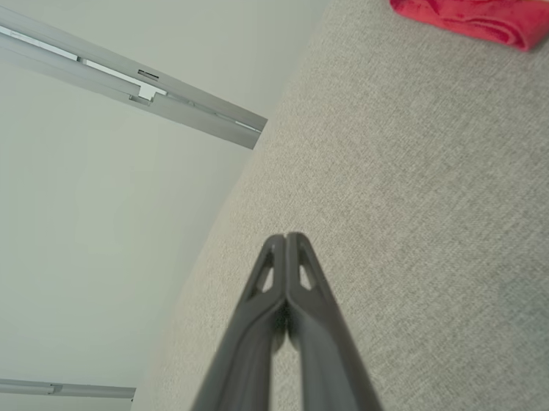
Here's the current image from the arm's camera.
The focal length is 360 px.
Tell me the distance from the viewpoint to the point at (x=381, y=108). Measure in cm. Format: JSON Answer: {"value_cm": 20.5}
How much farther from the camera is the point at (x=9, y=111) than the point at (x=290, y=205)? Measure in cm. Format: JSON Answer: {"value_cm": 24.5}
If you measured straight from the point at (x=40, y=21) to the point at (x=219, y=277) with a ruler, what would you get? Measure in cm. Format: JSON Answer: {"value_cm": 40.8}
From the camera, how far is the point at (x=40, y=21)? Measure in cm. Format: JSON Answer: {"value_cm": 46.3}
Could you estimate how far the point at (x=28, y=84) is from the camera? Measure in cm. Format: JSON Answer: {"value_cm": 50.3}
Say the depth of the point at (x=498, y=95). Measure in cm. Format: JSON Answer: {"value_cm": 14.4}
What's the distance from my viewpoint to the point at (x=219, y=277)? Measure in cm. Format: JSON Answer: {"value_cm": 36.0}
